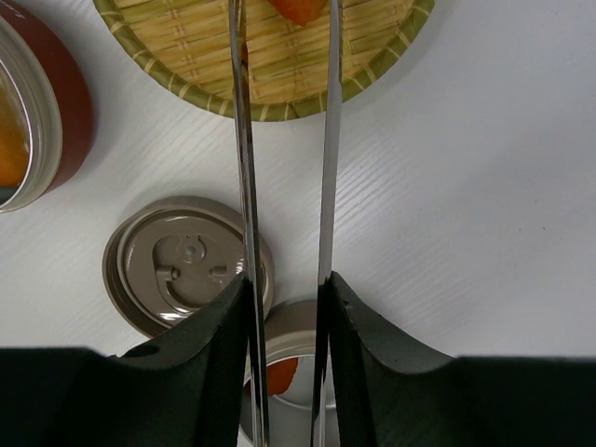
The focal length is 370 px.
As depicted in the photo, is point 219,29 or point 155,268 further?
point 155,268

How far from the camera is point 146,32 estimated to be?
18.6 cm

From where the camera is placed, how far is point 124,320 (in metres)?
0.286

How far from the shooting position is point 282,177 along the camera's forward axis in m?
0.232

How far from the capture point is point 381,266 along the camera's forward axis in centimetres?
25.5

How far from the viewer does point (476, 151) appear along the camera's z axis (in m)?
0.219

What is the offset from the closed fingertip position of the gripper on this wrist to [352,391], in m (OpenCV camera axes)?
(0.013, 0.009, -0.086)

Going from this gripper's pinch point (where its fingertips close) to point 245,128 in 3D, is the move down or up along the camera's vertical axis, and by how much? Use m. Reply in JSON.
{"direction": "up", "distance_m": 0.077}

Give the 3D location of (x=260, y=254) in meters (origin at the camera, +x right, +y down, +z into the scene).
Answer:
(-0.025, 0.019, 0.247)

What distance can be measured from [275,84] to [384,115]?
0.066m

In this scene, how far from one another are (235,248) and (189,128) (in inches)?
3.23

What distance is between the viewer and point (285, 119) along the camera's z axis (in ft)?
0.641

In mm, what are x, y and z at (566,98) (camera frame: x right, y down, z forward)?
(153, -73, 205)

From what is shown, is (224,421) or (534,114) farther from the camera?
(534,114)

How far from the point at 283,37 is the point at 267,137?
5.6 centimetres

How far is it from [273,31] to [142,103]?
9.0cm

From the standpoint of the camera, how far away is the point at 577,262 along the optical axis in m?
0.247

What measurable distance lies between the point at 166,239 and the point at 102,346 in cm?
12.4

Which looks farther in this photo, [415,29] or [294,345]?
[294,345]

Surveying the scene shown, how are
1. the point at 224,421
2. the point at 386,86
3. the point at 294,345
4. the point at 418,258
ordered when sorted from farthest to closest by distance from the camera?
the point at 418,258 > the point at 294,345 > the point at 386,86 > the point at 224,421

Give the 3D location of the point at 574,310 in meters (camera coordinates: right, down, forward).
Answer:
(0.202, 0.061, 0.263)

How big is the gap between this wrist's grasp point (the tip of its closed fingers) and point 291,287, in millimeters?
119

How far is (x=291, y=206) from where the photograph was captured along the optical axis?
24.0 cm

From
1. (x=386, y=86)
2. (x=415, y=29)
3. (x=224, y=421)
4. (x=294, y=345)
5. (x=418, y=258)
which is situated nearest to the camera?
(x=224, y=421)

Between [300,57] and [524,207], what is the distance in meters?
0.169

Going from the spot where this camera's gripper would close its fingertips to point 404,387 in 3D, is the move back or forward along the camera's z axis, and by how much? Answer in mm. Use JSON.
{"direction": "back", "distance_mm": 105}

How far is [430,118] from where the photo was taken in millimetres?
213
